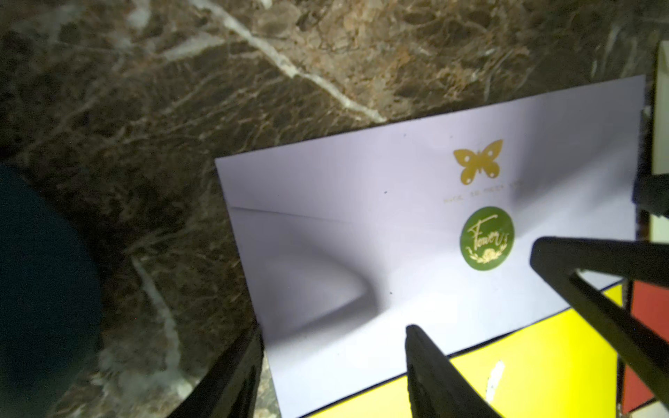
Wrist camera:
Please say if the green sticker is on the left or right of the tool.
Answer: right
